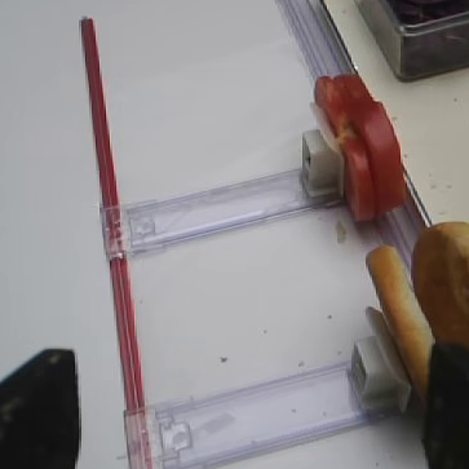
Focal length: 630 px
* **the red strip from gripper fingertips:** 27.6 cm
